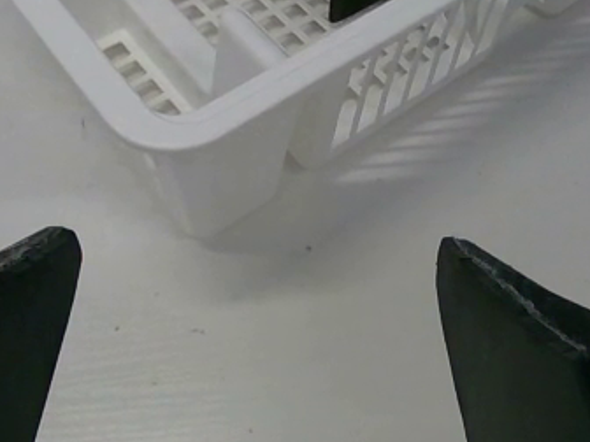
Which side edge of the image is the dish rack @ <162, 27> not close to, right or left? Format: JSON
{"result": "right"}
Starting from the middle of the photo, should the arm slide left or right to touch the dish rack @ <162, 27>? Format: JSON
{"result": "left"}
